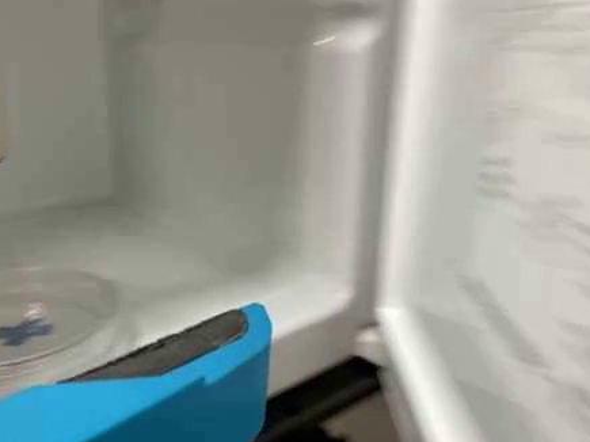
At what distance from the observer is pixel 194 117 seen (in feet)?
1.286

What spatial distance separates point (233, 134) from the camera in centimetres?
36.6

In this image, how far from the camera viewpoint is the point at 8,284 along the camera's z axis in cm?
34.3

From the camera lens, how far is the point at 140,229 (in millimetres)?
432

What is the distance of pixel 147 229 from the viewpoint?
43.3 cm

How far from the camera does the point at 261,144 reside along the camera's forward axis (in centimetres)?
34.9

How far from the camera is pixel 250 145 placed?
1.169 feet

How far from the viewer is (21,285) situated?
1.124ft
